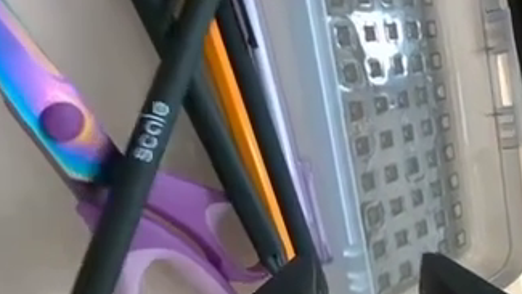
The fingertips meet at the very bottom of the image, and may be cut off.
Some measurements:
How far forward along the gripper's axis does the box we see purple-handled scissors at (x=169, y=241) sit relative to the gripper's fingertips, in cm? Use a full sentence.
The approach depth from the fingertips to the box we see purple-handled scissors at (x=169, y=241) is about 4.9 cm.
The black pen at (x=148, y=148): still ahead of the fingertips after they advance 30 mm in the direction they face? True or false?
True.
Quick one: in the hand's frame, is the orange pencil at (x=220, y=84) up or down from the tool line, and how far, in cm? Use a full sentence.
The up/down move of the end effector in its own frame that lines it up with the orange pencil at (x=220, y=84) is 2.9 cm up.
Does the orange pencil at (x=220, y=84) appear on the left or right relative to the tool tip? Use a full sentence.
To line up with the orange pencil at (x=220, y=84), the gripper must shift left.
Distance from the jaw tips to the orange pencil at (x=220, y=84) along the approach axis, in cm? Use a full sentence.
Along the tool axis, the orange pencil at (x=220, y=84) sits beyond the tool tip by 8.4 cm.
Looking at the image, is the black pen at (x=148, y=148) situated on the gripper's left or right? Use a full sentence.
In this image, the black pen at (x=148, y=148) sits on the gripper's left.
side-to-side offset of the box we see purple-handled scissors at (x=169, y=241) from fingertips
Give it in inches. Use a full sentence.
The left/right gap between the gripper fingers and the box we see purple-handled scissors at (x=169, y=241) measures 2.4 in to the left.
